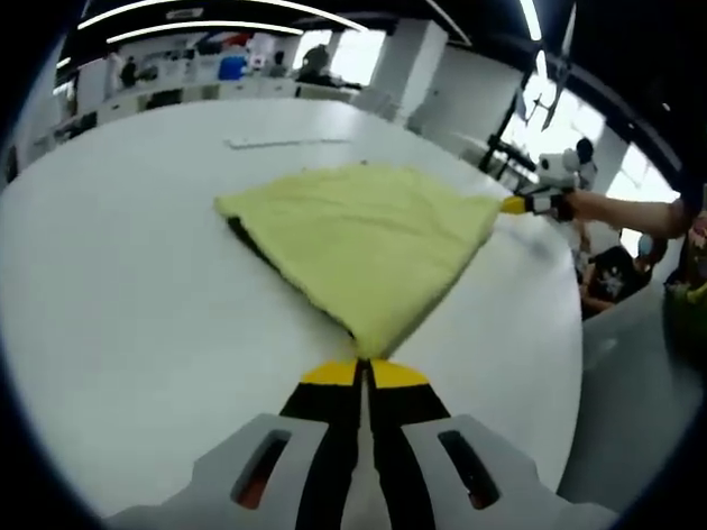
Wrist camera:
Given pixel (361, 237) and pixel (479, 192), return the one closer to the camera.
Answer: Pixel (361, 237).
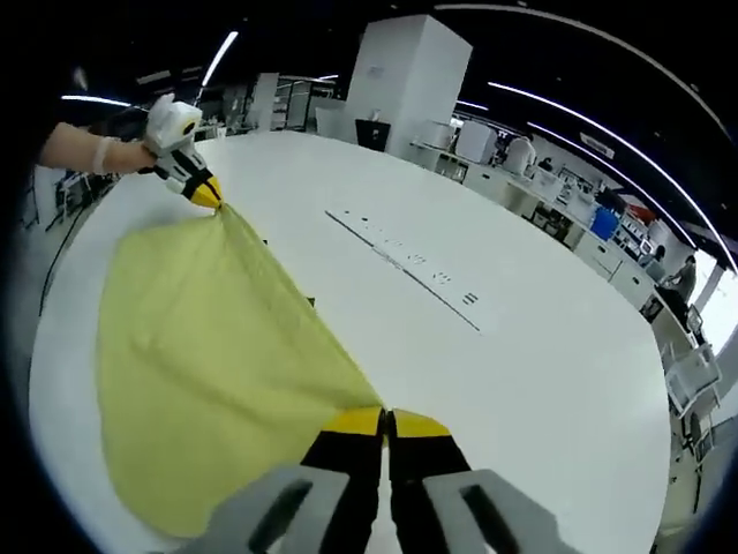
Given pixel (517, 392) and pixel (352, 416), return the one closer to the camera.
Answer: Pixel (352, 416).
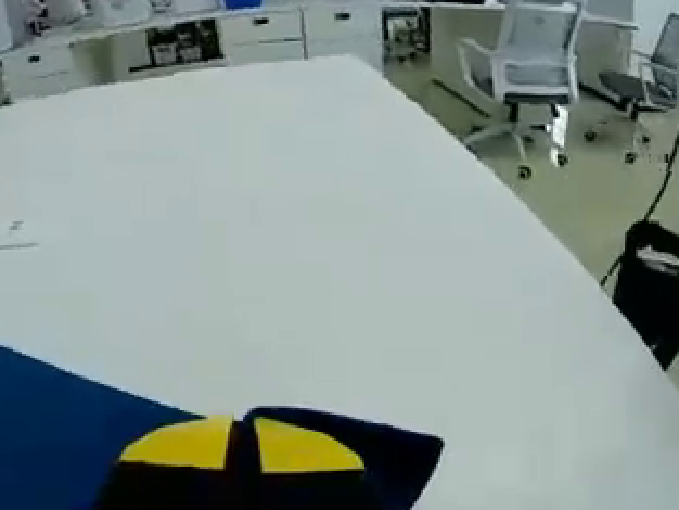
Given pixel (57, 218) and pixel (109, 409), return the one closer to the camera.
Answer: Pixel (109, 409).
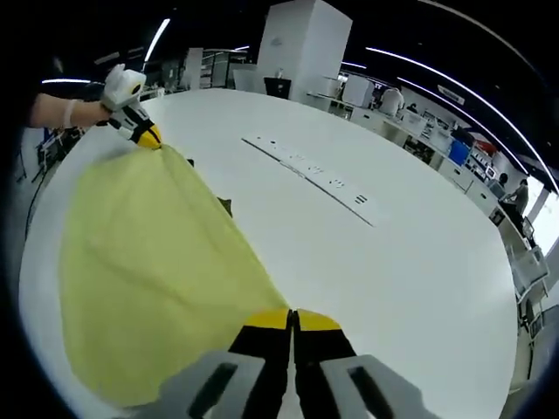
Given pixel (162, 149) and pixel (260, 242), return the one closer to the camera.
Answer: Pixel (260, 242).
